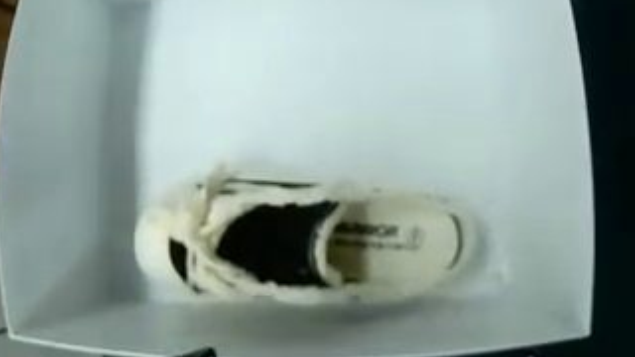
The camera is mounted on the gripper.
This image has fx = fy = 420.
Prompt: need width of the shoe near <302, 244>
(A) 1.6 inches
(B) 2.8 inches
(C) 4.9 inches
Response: B

